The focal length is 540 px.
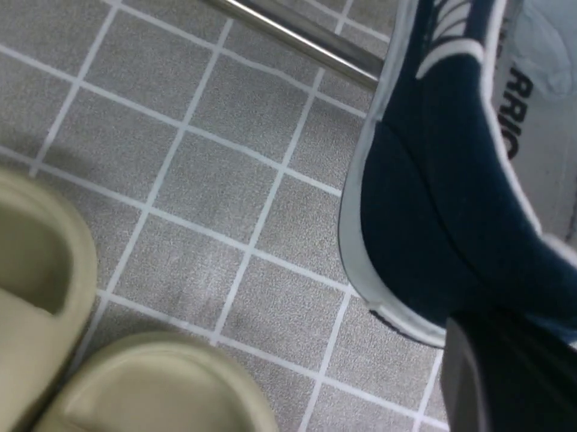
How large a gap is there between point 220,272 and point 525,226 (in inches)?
6.48

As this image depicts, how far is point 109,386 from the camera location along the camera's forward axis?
200 millimetres

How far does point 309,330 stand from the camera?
0.244 m

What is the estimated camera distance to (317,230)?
0.253 meters

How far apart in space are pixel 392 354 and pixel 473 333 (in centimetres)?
15.8

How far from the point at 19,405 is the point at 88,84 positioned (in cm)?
14.0

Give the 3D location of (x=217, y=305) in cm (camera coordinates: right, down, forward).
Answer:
(-3.1, 3.9, 23.8)

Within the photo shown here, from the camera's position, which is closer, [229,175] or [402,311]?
[402,311]

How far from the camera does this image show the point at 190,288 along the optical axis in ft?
0.776

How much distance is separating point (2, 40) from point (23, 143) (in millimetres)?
49

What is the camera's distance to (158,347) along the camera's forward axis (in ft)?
0.682

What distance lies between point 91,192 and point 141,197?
22mm

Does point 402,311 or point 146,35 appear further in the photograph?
point 146,35

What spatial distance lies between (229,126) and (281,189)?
38 mm

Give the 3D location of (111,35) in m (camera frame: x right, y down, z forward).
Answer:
(-0.082, -0.084, 0.250)

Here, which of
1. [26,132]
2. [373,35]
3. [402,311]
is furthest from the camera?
[373,35]

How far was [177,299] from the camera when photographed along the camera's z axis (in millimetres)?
235

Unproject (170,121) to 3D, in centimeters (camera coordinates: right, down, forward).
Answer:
(-5.4, -4.4, 24.9)

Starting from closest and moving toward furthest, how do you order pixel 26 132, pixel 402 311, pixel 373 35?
pixel 402 311
pixel 26 132
pixel 373 35

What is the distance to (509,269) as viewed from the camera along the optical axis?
9.7 centimetres

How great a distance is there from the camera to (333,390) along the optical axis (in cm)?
24.1

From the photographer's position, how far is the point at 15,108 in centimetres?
23.6
